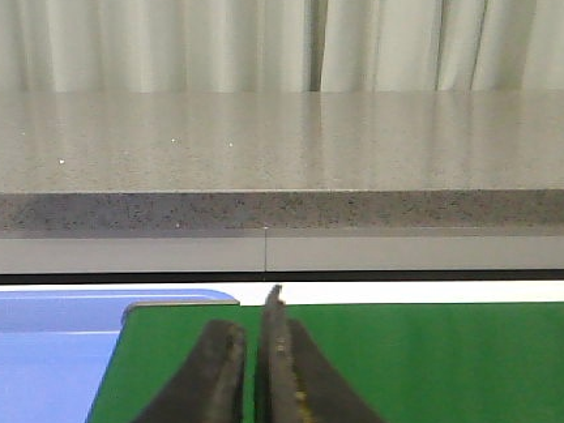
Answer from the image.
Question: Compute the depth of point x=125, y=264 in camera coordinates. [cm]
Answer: 62.7cm or so.

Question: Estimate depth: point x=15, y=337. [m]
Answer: 0.527m from the camera.

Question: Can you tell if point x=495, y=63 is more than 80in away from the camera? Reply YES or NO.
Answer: NO

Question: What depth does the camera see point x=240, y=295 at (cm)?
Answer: Close to 59.9cm.

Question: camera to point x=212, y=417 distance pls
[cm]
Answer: Somewhere near 8.2cm.

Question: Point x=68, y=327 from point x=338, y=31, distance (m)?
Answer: Close to 0.771m.

